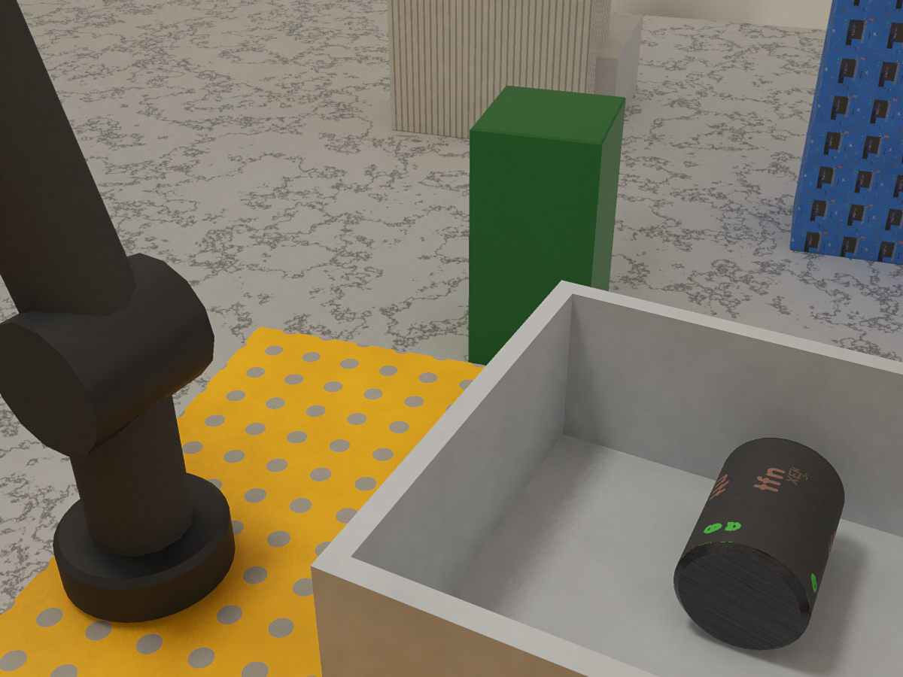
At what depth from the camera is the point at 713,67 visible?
4.121 metres

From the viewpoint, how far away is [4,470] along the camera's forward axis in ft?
6.654

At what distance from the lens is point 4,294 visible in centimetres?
261.2

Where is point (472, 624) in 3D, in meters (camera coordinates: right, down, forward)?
(0.009, 0.123, 0.443)

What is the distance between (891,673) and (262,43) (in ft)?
13.935

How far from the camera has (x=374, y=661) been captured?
486mm

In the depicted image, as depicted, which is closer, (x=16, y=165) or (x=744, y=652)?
(x=16, y=165)

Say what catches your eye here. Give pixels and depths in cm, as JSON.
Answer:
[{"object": "can", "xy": [761, 544], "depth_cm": 54.4}]

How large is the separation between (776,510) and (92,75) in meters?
4.003

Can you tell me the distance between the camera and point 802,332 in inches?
96.35

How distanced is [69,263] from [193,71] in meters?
3.831

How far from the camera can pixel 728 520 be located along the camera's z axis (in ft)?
1.853

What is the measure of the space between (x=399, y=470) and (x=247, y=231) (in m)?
2.468

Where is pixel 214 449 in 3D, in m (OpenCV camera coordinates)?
(-0.169, 0.079, 0.736)

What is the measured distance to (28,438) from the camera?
2112 mm

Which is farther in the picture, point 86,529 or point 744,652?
point 86,529

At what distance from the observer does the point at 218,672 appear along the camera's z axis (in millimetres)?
570

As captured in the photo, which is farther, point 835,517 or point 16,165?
point 835,517
